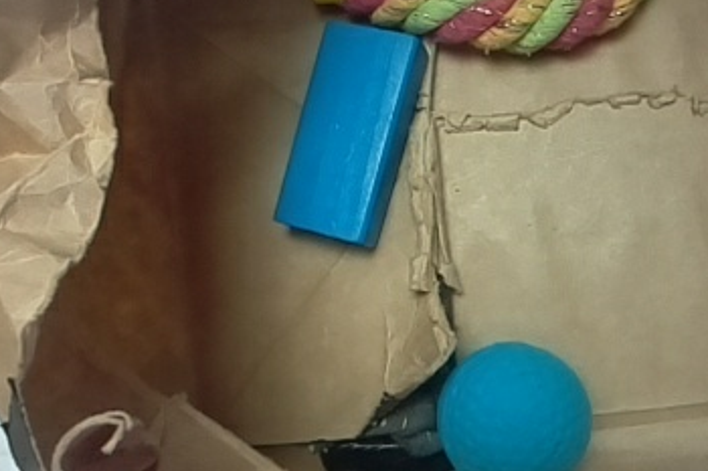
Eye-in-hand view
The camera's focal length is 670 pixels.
1. Which would be the incorrect pick if the instruction was 'take the one on the left in this view', the blue block at (350, 138) or the blue ball at (512, 403)?
the blue ball
2. If the photo is trimmed a little at a time from the bottom, which of the blue ball at (512, 403) or the blue block at (350, 138) gets cut off first?
the blue ball
3. If a vertical line swept across the image from right to left, which would it hit last: the blue block at (350, 138) or the blue ball at (512, 403)?
the blue block
